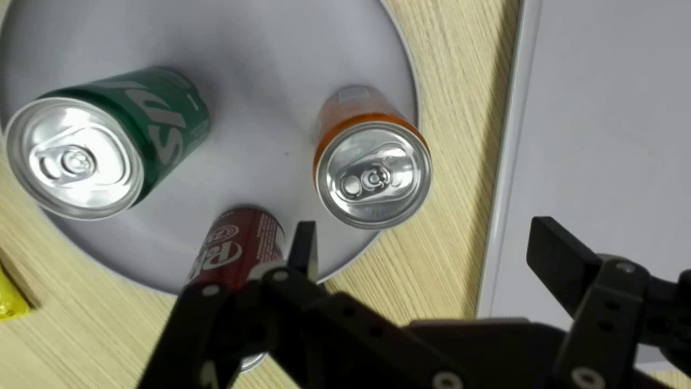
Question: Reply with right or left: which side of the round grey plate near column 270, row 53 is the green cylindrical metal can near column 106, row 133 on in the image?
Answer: Left.

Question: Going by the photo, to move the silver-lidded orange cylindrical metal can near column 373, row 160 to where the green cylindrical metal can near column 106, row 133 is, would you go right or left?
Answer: Left.

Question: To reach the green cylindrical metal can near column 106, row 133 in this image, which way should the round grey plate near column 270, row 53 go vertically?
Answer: Down.

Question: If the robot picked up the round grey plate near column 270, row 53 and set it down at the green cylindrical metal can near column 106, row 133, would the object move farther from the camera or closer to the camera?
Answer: Closer.

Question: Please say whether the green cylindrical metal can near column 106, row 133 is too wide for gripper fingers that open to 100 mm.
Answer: No.

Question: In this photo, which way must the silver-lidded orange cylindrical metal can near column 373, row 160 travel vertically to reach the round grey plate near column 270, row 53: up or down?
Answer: Up.

